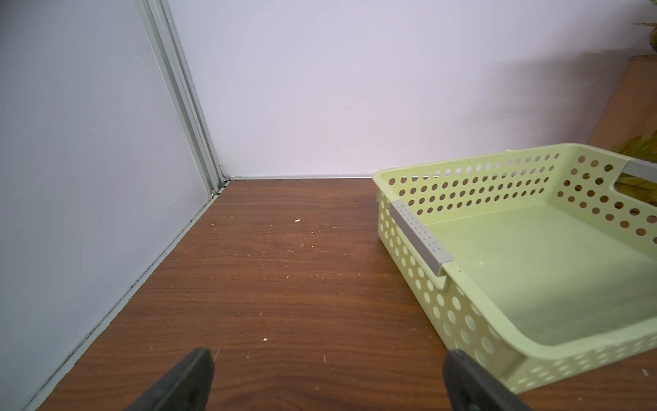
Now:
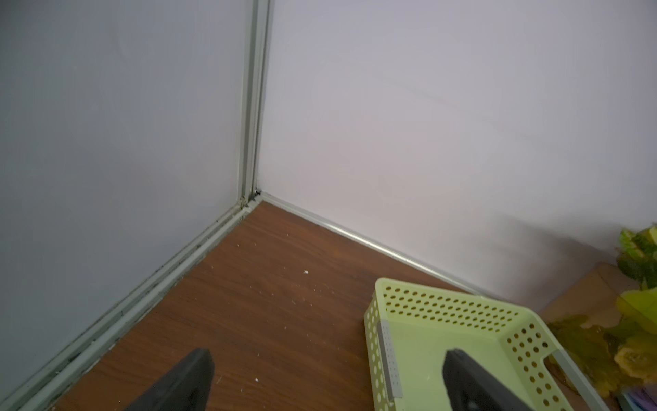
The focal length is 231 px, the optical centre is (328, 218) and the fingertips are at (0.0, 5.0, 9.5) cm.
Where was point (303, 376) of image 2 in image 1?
[324, 315]
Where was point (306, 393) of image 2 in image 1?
[334, 330]
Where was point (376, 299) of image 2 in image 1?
[380, 189]
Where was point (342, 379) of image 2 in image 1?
[374, 302]
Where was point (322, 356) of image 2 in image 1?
[342, 288]
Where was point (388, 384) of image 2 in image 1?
[427, 256]
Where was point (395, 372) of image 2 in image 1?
[432, 240]
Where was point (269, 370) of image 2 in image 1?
[279, 324]
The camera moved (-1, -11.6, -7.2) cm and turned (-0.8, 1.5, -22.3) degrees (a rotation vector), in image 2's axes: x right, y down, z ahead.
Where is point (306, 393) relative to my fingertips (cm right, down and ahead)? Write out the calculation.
Match in image 1: (334, 330)
Lens distortion: small, but non-square pixels can throw off triangulation
Depth ≈ 28.9 cm
Right of the camera ≈ -2.8 cm
Down from the camera ≈ 20.4 cm
Offset = (right, down, depth) - fingertips = (-2.8, 20.4, 28.9) - (0.0, 5.0, 9.5) = (-2.8, 15.4, 19.4) cm
Between the fingers? no
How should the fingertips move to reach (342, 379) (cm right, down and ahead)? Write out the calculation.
Match in image 1: (374, 302)
Lens distortion: small, but non-square pixels can throw off triangulation
Depth ≈ 31.3 cm
Right of the camera ≈ 1.8 cm
Down from the camera ≈ 20.3 cm
Offset = (right, down, depth) - fingertips = (1.8, 20.3, 31.3) - (0.0, 5.0, 9.5) = (1.8, 15.3, 21.8) cm
Between the fingers? no
